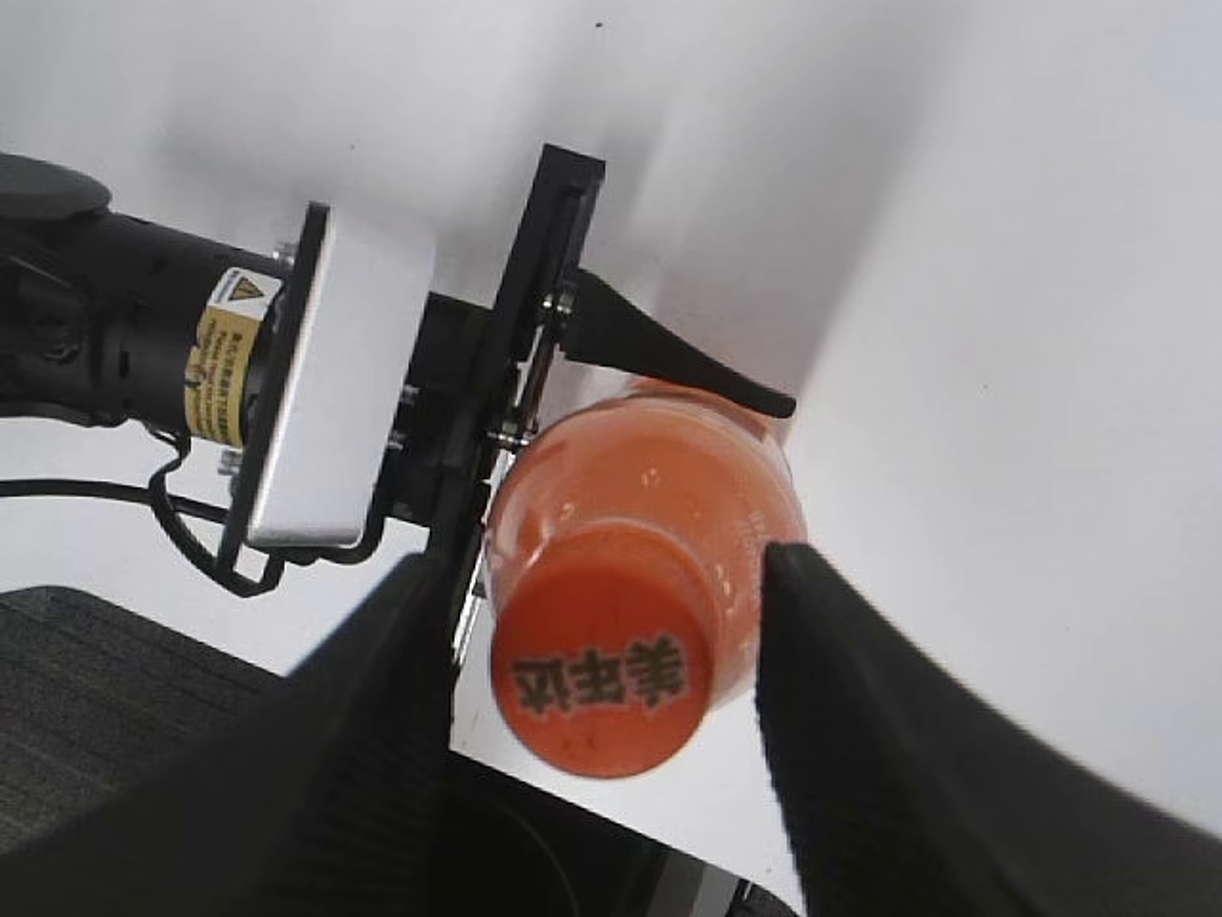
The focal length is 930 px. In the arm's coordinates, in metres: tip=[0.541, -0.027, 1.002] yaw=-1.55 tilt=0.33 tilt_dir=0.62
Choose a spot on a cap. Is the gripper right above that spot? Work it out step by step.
Cap: at (602, 673)
Spot straight below the gripper: (606, 619)
Gap right in the picture: about 0.000 m
Gap up in the picture: about -0.006 m
Picture right, in the arm's axes = (cos(yaw), sin(yaw)) = (cos(-1.55), sin(-1.55)) = (0.021, -1.000)
Picture up, in the arm's axes = (-sin(yaw), cos(yaw)) = (1.000, 0.021)
Move = gap right * picture right + gap up * picture up = 0.000 * (0.021, -1.000) + (-0.006) * (1.000, 0.021) = (-0.006, 0.000) m
New position = tip + move = (0.541, -0.027) + (-0.006, 0.000) = (0.535, -0.027) m
Distance to move = sqrt((-0.006)^2 + 0.000^2) = 0.006 m
Lined up (within 0.02 m)? 0.006 < 0.02, so yes
